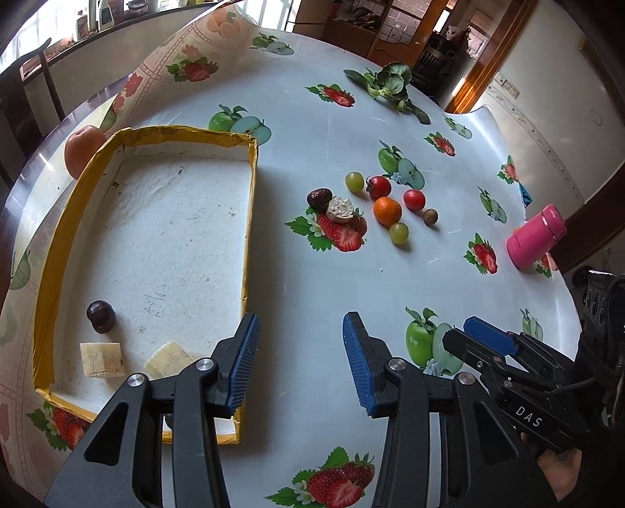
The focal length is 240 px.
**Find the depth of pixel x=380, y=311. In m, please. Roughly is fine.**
Close to 0.23 m.

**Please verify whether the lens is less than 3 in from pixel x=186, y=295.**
No

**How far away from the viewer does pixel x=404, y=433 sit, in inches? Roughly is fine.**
Maybe 2 in.

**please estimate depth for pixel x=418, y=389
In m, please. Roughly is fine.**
Around 0.06 m.

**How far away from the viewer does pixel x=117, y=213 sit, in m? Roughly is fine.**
The depth is 0.20 m.

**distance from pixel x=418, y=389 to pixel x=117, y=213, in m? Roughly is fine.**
That's roughly 0.29 m.

